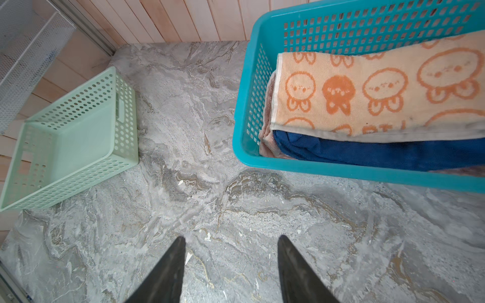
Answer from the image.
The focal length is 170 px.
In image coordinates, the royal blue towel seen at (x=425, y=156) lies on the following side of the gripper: right.
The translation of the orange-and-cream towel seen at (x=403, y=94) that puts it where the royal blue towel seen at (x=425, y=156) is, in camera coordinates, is 0.4 inches to the right, 3.1 inches down and 0.7 inches back.
